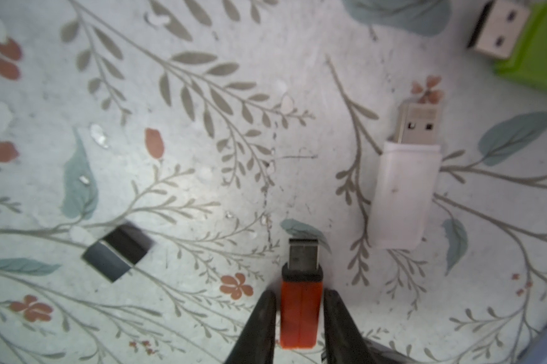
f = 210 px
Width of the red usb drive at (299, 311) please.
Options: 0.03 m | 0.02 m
0.02 m

